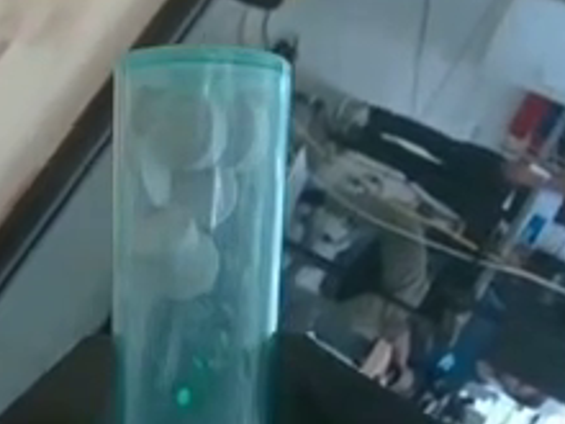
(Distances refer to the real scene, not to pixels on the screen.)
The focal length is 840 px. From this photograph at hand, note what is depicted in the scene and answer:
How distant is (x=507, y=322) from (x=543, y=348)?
0.506 feet

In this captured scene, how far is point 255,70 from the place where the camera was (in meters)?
0.099

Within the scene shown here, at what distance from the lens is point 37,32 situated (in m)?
0.423

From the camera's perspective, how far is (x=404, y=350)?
3386 millimetres

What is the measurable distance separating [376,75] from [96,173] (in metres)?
3.624

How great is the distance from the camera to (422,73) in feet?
12.821

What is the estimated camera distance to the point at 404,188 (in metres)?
3.493

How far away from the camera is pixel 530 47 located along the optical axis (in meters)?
4.209

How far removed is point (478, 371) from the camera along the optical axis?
3399 millimetres

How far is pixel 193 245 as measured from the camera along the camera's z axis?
0.096m

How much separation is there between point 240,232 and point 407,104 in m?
3.868

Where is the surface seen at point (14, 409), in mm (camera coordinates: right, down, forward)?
(-26, 19, 78)

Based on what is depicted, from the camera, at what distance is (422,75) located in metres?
3.909

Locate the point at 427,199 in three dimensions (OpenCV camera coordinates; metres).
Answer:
(0.548, -0.049, 3.463)

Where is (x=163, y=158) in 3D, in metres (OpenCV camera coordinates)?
(-0.014, -0.006, 0.096)

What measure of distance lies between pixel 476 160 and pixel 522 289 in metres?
0.526
